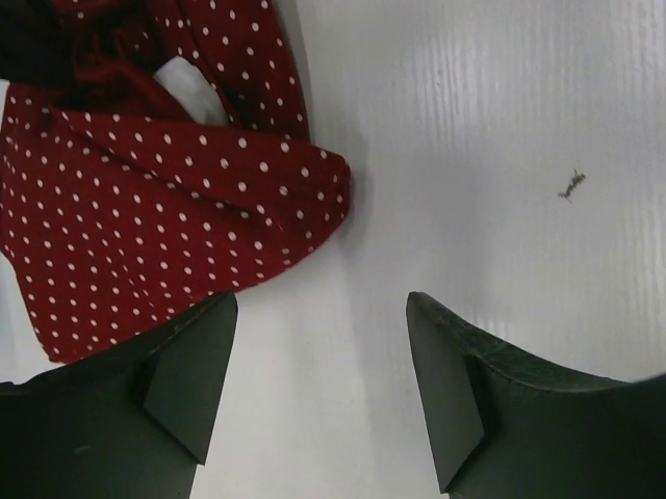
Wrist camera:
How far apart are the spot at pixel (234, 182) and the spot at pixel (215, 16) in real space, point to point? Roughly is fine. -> 89mm.
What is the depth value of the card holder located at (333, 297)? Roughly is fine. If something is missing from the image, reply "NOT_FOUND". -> NOT_FOUND
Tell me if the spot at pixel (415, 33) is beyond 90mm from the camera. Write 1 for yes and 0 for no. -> 1
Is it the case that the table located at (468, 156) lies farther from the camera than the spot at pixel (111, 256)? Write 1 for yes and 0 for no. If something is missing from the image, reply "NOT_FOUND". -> 0
